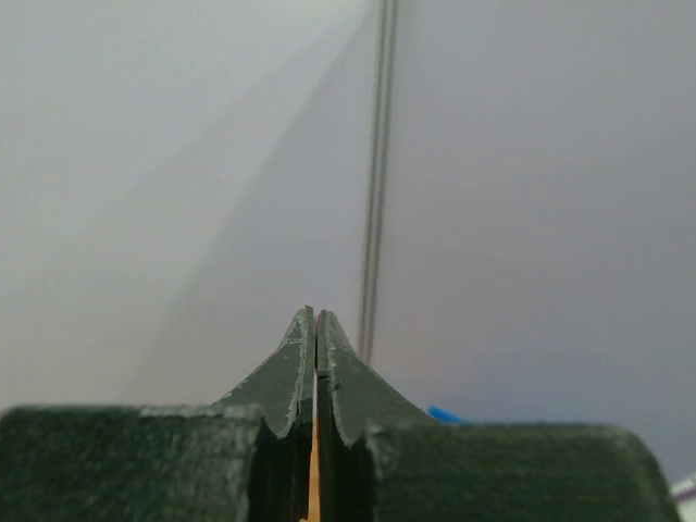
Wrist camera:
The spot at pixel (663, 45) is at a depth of 70.7 centimeters.
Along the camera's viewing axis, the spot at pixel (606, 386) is 87.5 centimeters out.
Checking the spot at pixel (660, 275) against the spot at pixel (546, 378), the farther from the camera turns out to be the spot at pixel (546, 378).
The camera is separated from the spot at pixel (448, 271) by 100.8 centimeters.
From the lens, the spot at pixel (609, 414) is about 88.4 centimeters away.
